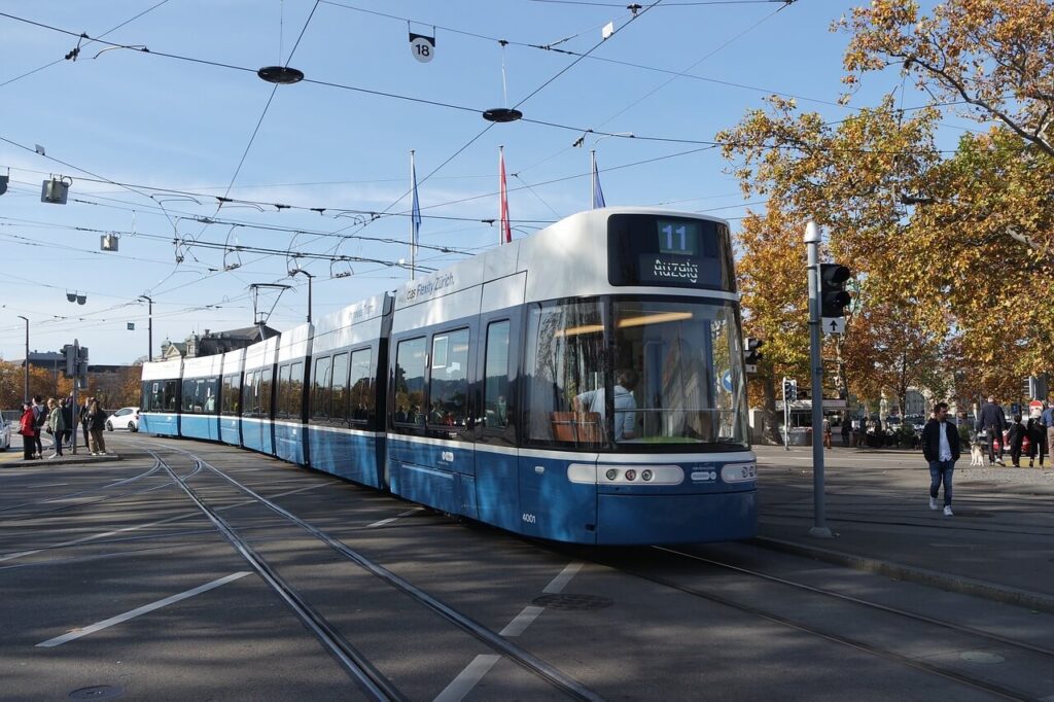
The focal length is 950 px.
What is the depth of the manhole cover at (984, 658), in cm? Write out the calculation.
Endpoints: (959, 657), (1003, 657)
Physical span ≈ 29.1 cm
Span in pixels = 1003 - 959 = 44 px
Depth = focal length * physical span / span in pixels = 950 * 29.1 / 44 = 628.3 cm
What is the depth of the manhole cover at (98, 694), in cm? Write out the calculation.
Endpoints: (69, 694), (120, 694)
Physical span ≈ 30.1 cm
Span in pixels = 120 - 69 = 51 px
Depth = focal length * physical span / span in pixels = 950 * 30.1 / 51 = 560.7 cm
